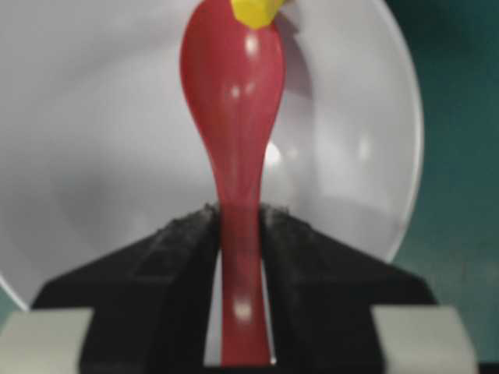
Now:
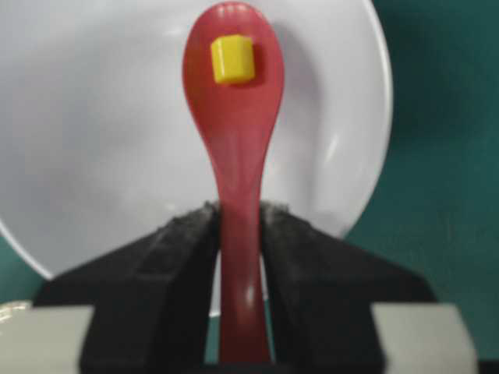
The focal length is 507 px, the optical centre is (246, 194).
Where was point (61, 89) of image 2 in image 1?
[59, 135]
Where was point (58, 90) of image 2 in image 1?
[55, 137]
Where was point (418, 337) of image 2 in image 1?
on the gripper
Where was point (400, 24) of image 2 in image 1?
[427, 57]
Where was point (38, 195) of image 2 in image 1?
[44, 247]
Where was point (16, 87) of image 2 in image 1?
[12, 146]
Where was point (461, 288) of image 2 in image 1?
hidden
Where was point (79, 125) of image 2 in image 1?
[81, 165]
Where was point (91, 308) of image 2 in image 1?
on the gripper
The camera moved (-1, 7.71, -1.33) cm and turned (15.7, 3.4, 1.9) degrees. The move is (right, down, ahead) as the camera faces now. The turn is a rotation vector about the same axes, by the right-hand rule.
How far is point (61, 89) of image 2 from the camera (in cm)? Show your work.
In image 1: (59, 135)
Lens distortion: small
Without the rotation = (59, 135) rotated by (-15.7, -3.4, -1.9) degrees = (23, 282)
Parallax in y = 282 - 89 = 193 px
Pixels from centre = 282 - 194 = 88 px
Depth = (focal length * move down - pixels from centre * move ahead) / parallax = (507 * 7.71 - 88 * (-1.33)) / 193 = (3908.97 - (-117.04)) / 193 = 4026.01 / 193 = 20.9 cm
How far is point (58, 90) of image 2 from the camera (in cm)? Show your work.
In image 1: (55, 137)
Lens distortion: small
Without the rotation = (55, 137) rotated by (-15.7, -3.4, -1.9) degrees = (18, 284)
Parallax in y = 284 - 90 = 194 px
Pixels from centre = 284 - 194 = 90 px
Depth = (focal length * move down - pixels from centre * move ahead) / parallax = (507 * 7.71 - 90 * (-1.33)) / 194 = (3908.97 - (-119.7)) / 194 = 4028.67 / 194 = 20.8 cm
